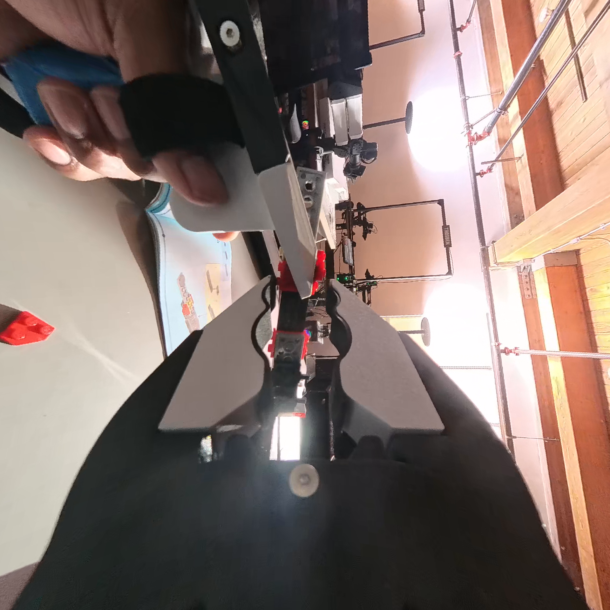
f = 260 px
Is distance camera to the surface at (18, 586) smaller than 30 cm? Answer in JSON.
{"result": true}
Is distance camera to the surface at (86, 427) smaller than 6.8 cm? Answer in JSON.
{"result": false}
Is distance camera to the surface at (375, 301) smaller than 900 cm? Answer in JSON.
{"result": true}
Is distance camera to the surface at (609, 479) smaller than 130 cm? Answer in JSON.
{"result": false}
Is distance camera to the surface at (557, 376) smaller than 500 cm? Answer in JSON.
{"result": true}
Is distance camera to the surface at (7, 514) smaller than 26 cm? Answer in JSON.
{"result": true}
